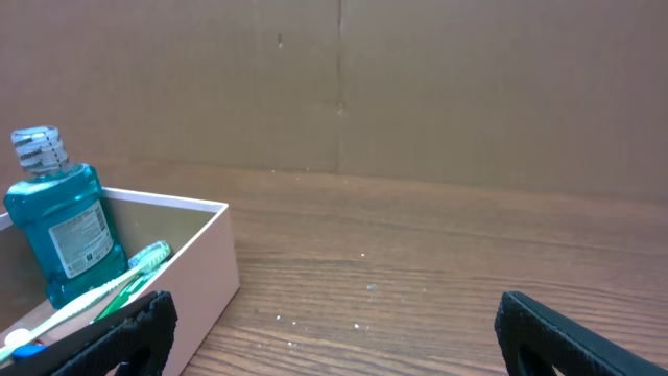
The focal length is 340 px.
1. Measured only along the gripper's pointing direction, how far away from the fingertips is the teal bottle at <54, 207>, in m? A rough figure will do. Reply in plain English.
The gripper's remaining advance to be level with the teal bottle at <54, 207> is 0.18 m.
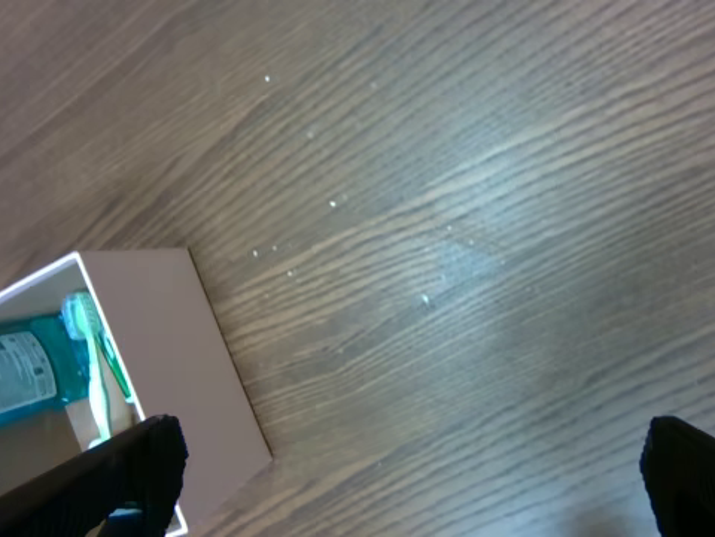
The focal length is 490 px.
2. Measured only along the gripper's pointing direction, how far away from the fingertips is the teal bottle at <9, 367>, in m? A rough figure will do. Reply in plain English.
The gripper's remaining advance to be level with the teal bottle at <9, 367> is 0.22 m.
